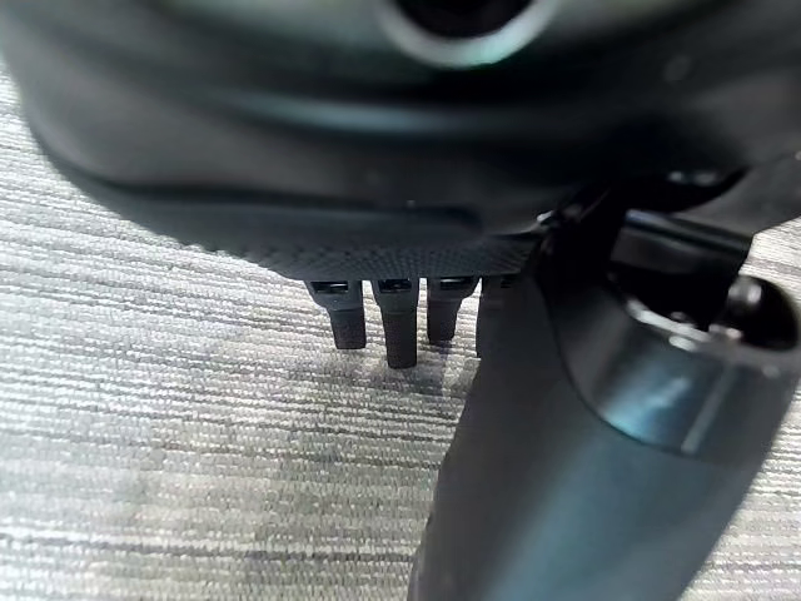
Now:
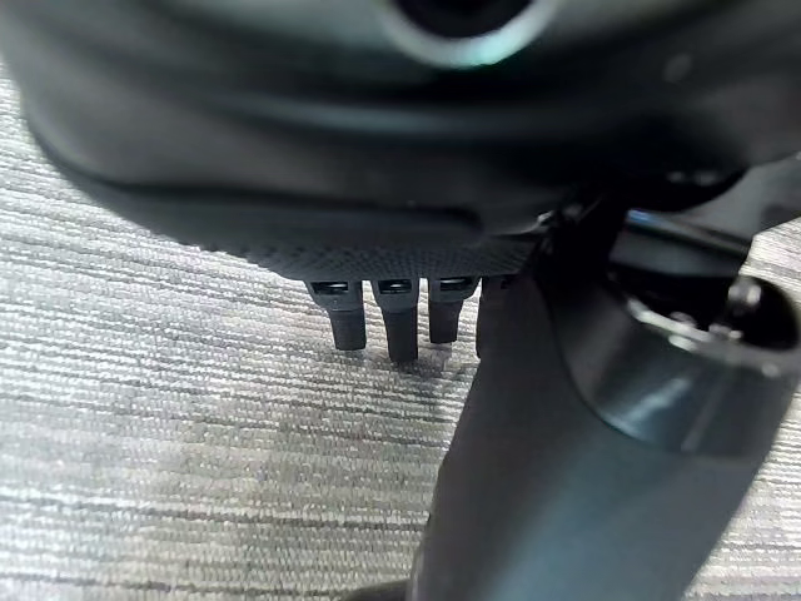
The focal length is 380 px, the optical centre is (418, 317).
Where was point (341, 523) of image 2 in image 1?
[343, 553]
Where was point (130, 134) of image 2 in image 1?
on the gripper
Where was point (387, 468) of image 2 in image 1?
[390, 494]
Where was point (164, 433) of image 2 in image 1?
[162, 463]
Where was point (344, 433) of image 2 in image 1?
[346, 458]
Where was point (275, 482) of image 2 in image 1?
[275, 511]
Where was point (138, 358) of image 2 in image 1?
[136, 386]
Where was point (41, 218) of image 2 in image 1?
[42, 246]
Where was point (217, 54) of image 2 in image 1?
on the gripper
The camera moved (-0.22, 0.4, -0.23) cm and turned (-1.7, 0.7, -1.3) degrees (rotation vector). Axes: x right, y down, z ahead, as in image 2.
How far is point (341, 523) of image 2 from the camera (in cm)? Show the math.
Match in image 1: (343, 553)
Lens distortion: small
Corrected for the turn = (343, 553) rotated by (1.7, -0.7, 1.3) degrees = (334, 536)
Disparity in y = 536 - 523 = 13 px
Pixels from centre = 536 - 317 = 219 px
Depth = (focal length * move down - pixels from centre * move ahead) / disparity = (380 * 0.4 - 219 * (-0.23)) / 13 = (152 - (-50.37)) / 13 = 202.37 / 13 = 15.6 cm
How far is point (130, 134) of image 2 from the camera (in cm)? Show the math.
Match in image 1: it moves with the camera, so can't triangulate
Depth: about 4.6 cm
